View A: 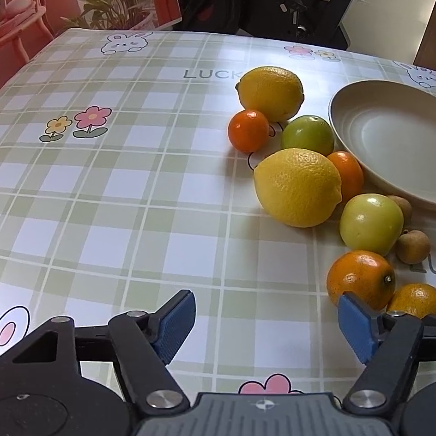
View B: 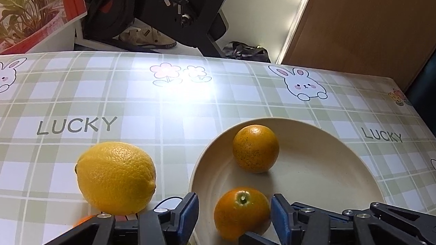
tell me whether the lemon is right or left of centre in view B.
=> left
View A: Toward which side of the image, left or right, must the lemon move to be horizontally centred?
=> left
